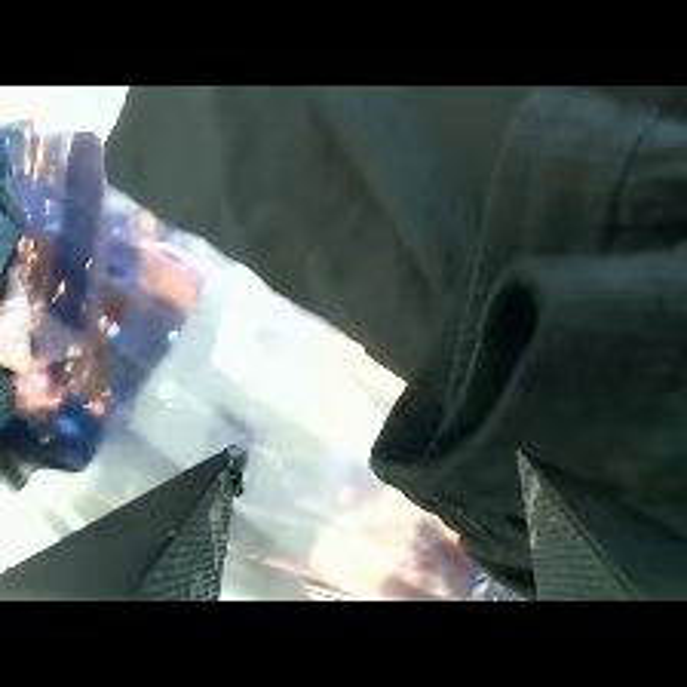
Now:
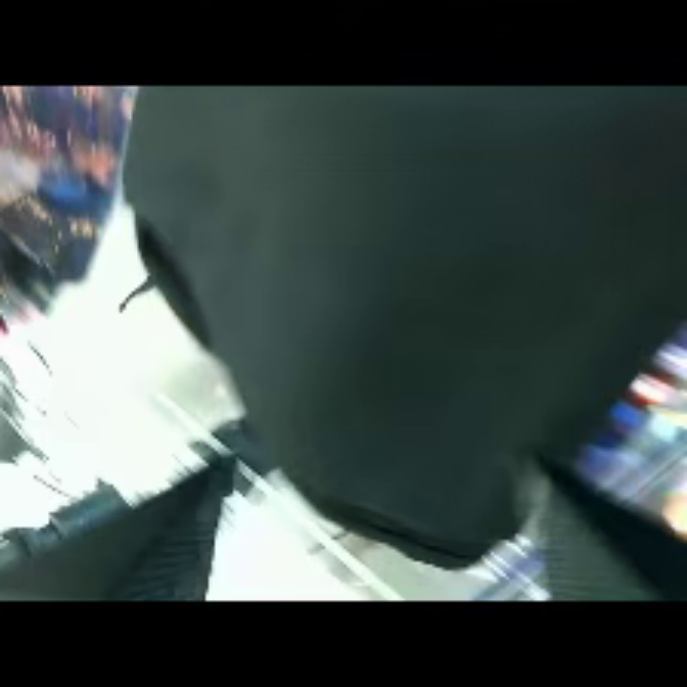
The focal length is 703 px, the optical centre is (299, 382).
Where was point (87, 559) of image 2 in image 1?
on the gripper
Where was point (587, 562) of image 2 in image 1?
on the gripper
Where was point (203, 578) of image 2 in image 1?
on the gripper
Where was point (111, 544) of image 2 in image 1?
on the gripper
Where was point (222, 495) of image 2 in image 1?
on the gripper
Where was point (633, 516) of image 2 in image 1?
on the gripper
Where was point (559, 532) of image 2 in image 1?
on the gripper
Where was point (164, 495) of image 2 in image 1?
on the gripper
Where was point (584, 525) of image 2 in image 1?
on the gripper
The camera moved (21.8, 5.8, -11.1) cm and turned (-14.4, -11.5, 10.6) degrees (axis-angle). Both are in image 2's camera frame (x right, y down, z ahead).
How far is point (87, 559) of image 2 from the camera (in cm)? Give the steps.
Match in image 1: it moves with the camera, so can't triangulate
Depth by eye: about 10.9 cm
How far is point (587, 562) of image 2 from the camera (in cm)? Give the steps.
Match in image 1: it moves with the camera, so can't triangulate
Depth by eye: about 12.3 cm
